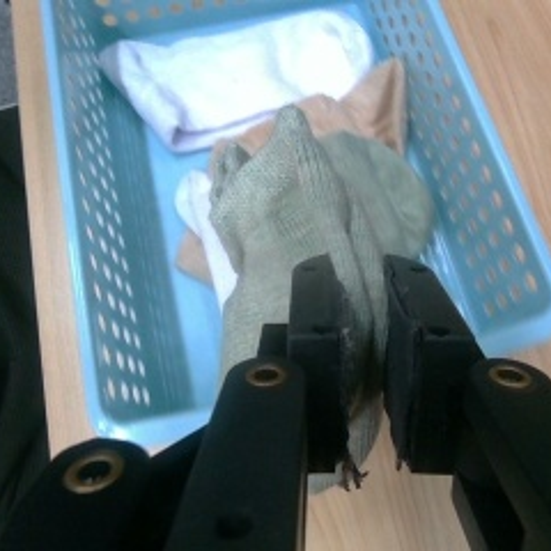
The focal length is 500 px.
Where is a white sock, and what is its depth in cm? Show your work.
Position in the image: (207, 86)
Edge pixels: (129, 100), (369, 62)
Apparent size = √((369 − 129)² + (100 − 62)²) = 243 px
Real size ≈ 16.4 cm
Distance = focal length × real size / apparent size = 500 × 16.4 / 243 = 33.7 cm
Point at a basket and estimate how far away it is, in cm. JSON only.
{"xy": [150, 324], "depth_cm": 28.9}
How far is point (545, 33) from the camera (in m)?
0.380
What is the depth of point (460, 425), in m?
0.080
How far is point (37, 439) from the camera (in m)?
0.306
